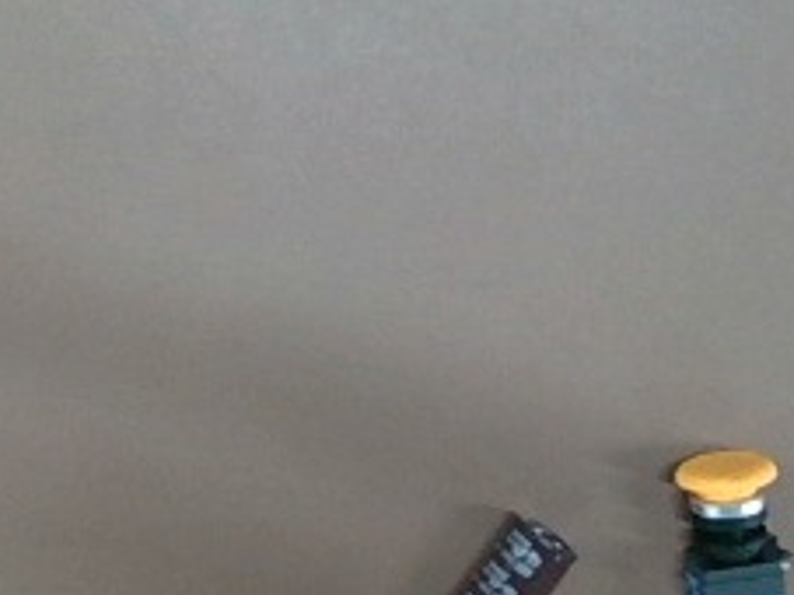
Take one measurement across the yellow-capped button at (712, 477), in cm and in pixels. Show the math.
Real size ~ 3.7 cm
Edge pixels: (676, 477), (774, 477)
Apparent size = 774 - 676 = 98 px
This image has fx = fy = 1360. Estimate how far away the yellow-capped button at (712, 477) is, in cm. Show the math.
Depth = focal length * real size / apparent size = 1360 * 3.7 / 98 = 51.3 cm
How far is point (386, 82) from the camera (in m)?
0.535
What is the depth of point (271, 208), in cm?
54.7
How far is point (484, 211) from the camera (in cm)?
54.3
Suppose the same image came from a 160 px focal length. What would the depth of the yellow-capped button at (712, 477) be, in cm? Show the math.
Depth = focal length * real size / apparent size = 160 * 3.7 / 98 = 6.0 cm
